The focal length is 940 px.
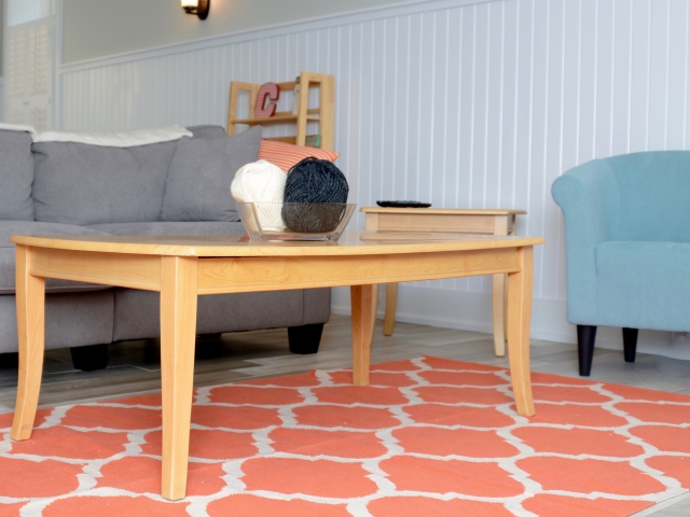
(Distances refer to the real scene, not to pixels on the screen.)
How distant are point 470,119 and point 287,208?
253 cm

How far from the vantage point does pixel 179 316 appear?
1.73 meters

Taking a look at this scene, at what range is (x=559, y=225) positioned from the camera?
13.8 ft

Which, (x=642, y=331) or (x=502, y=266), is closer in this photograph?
(x=502, y=266)

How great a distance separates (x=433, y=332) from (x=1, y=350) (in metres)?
2.20

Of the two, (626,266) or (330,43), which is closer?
(626,266)

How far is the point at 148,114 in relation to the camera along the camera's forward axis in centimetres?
630

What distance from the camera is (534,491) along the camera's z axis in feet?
6.33

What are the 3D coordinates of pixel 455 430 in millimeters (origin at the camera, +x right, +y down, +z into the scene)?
(285, 447, 2452)

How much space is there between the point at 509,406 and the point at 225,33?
366 cm

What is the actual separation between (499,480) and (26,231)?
1.64 meters

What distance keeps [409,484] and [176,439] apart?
0.50m

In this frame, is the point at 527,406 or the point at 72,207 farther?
the point at 72,207

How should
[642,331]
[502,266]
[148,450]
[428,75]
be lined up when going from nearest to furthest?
[148,450] → [502,266] → [642,331] → [428,75]

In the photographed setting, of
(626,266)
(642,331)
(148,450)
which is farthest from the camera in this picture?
(642,331)

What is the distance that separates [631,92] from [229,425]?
2396mm

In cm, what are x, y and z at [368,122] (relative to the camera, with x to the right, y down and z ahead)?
(12, -72, 494)

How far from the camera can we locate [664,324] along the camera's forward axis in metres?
3.25

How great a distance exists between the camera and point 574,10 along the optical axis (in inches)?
161

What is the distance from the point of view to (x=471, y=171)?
4481 millimetres

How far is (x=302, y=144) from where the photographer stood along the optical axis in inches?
193

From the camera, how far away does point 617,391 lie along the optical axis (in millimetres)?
3063

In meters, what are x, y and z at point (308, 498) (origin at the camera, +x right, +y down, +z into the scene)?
(-0.07, 0.47, 1.84)
